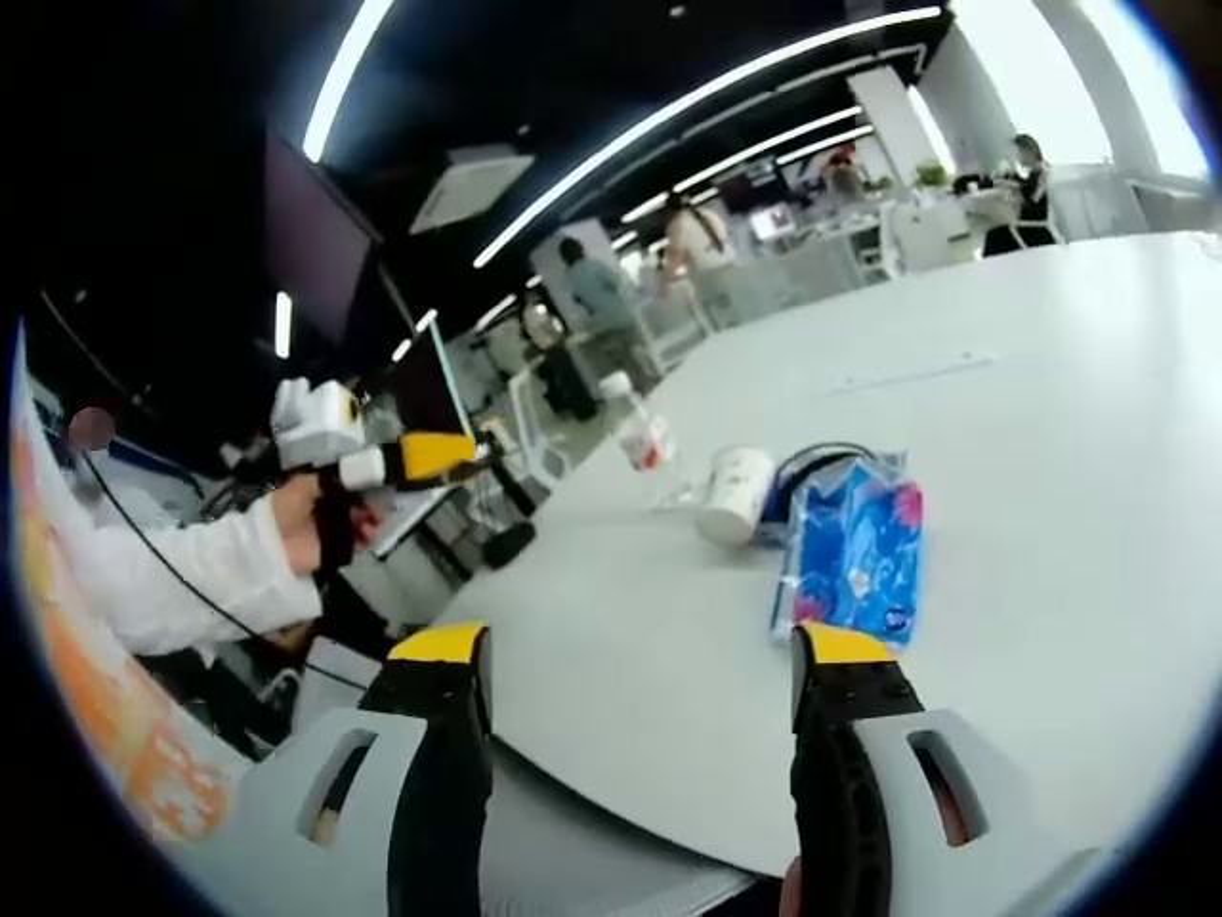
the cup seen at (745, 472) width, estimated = 2.0 in
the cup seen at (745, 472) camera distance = 14.4 in
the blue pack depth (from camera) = 9.5 in
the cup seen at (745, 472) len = 3.8 in
